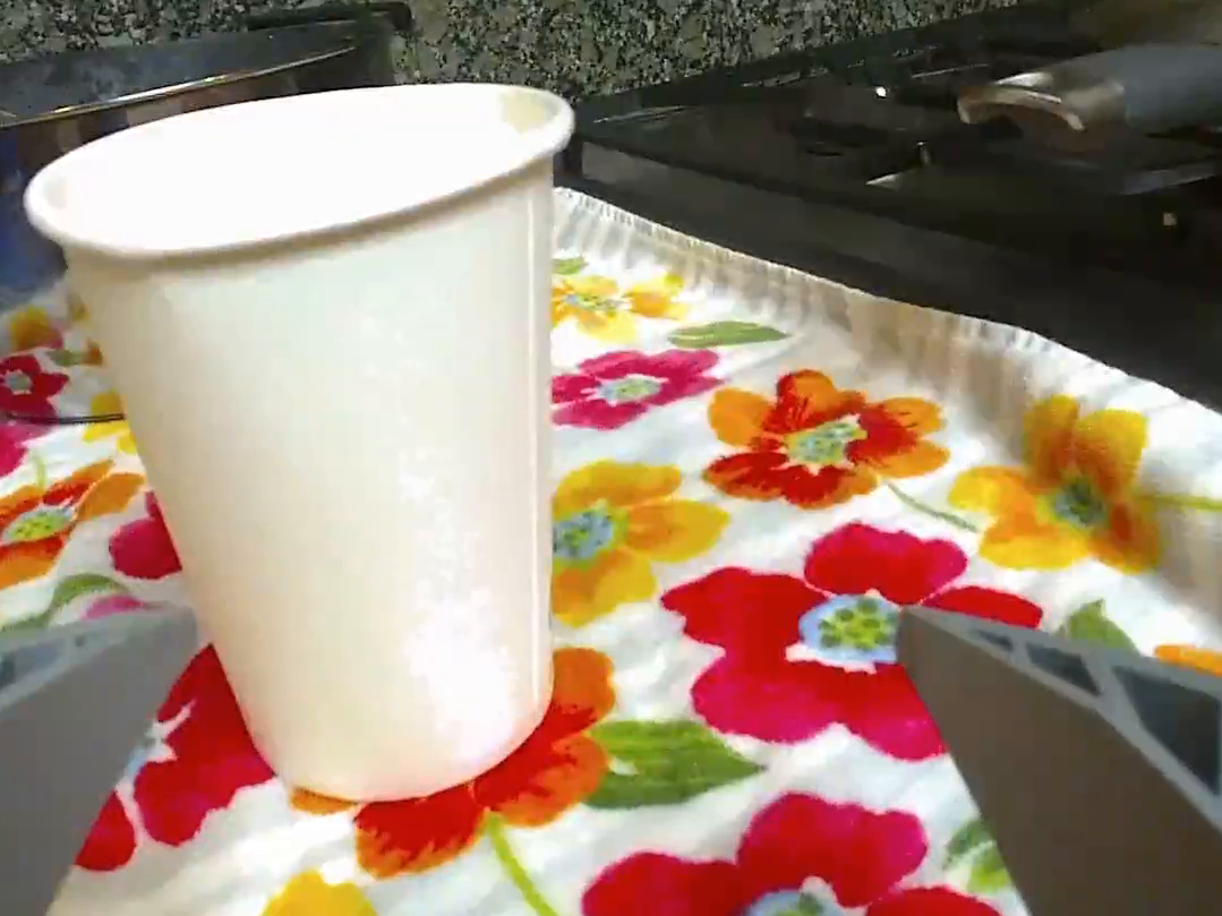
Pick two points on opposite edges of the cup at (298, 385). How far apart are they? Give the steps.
Physical size ~ 12.3 cm
Edge pixels: (298, 96), (298, 787)
Size in pixels = 787 - 96 = 691 px
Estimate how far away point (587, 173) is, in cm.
54.5
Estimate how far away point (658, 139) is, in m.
0.554
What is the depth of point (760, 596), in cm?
22.3
